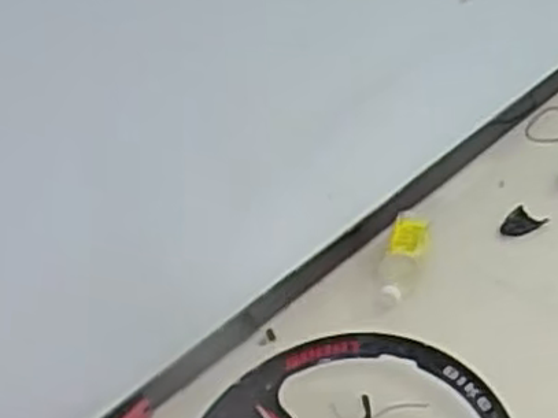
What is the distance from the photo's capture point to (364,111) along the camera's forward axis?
4.406ft

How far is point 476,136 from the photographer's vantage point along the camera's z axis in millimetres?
1601

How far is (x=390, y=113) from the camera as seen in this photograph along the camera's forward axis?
4.614 feet

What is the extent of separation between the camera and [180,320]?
124.2 centimetres

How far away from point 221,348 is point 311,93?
0.37 meters

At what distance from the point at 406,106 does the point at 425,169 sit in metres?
0.12

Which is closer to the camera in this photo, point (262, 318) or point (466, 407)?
point (466, 407)

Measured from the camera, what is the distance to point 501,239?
1.41 m

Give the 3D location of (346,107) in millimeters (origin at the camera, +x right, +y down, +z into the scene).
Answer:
(94, -141, 1306)

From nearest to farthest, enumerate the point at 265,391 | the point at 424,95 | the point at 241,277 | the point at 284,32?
1. the point at 284,32
2. the point at 265,391
3. the point at 241,277
4. the point at 424,95

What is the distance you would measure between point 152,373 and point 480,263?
501mm

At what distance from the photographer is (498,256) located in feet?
4.58

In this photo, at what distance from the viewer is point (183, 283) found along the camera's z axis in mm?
1226

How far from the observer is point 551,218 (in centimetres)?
143.2

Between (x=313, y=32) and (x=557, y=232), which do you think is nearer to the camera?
(x=313, y=32)

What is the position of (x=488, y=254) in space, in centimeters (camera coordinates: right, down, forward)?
(31.8, 6.8, 139.0)

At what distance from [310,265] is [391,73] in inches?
12.16

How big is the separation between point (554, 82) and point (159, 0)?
1048mm

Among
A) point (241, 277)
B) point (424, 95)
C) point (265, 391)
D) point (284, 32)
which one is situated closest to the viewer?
point (284, 32)

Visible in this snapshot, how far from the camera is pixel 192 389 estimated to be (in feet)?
4.24

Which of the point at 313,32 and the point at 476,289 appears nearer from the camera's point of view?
the point at 313,32

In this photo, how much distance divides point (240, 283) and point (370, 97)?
12.69 inches

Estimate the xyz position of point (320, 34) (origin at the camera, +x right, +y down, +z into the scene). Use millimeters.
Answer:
(50, -208, 1129)
